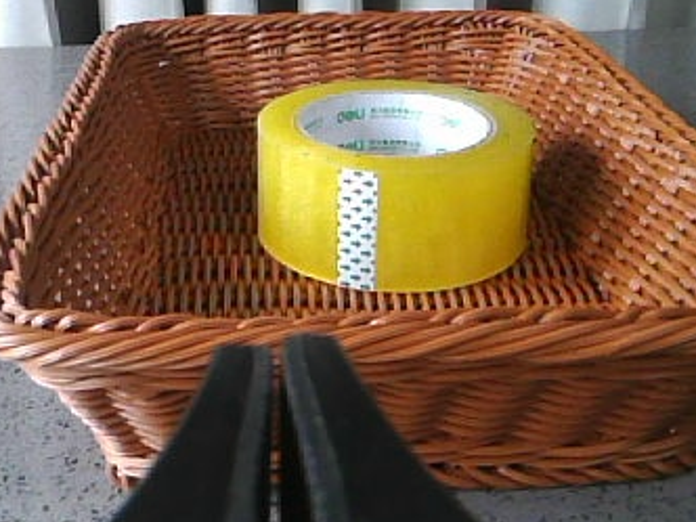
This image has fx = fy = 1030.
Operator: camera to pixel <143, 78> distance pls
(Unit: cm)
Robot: 52.1
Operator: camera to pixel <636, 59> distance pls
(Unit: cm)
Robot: 71.6
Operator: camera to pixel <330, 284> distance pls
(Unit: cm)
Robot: 39.3
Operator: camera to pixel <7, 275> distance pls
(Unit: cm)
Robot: 27.5
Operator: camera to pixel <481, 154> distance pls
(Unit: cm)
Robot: 37.5
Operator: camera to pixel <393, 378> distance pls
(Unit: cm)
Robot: 26.0
